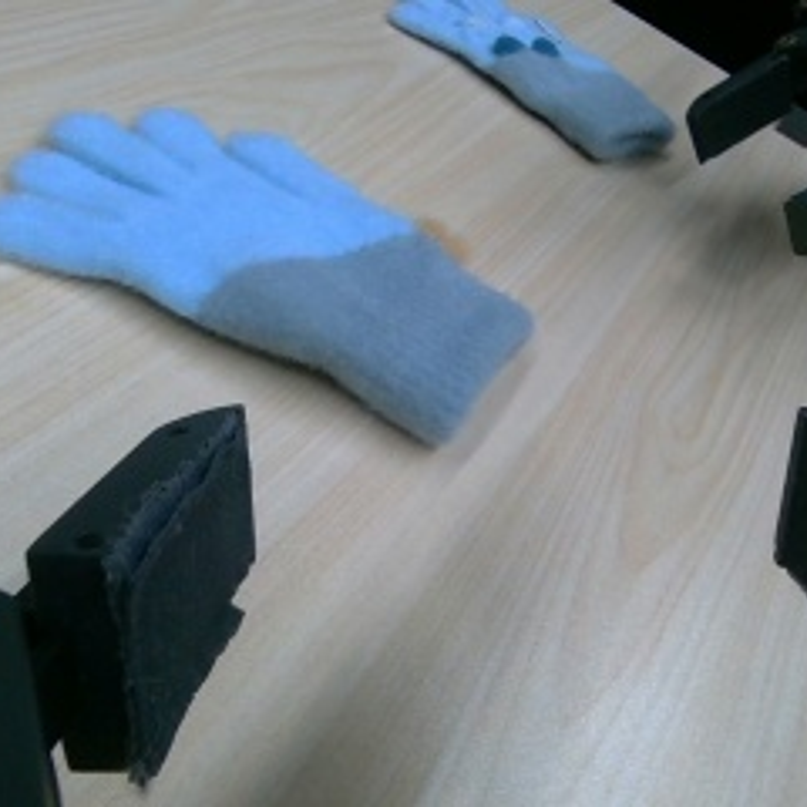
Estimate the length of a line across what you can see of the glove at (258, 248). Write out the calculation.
True size ≈ 13.3 cm
Endpoints: (35, 151), (510, 358)
Apparent size = √((510 − 35)² + (358 − 151)²) = 518 px
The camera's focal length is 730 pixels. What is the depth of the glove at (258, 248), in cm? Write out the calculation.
Distance from the camera = focal length × true size ÷ apparent size = 730 × 13.3 ÷ 518 = 18.7 cm
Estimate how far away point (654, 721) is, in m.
0.15
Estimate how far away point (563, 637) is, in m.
0.16
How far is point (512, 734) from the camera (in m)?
0.14
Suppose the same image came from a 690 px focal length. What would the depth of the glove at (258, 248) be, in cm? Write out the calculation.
Distance from the camera = focal length × true size ÷ apparent size = 690 × 13.3 ÷ 518 = 17.7 cm
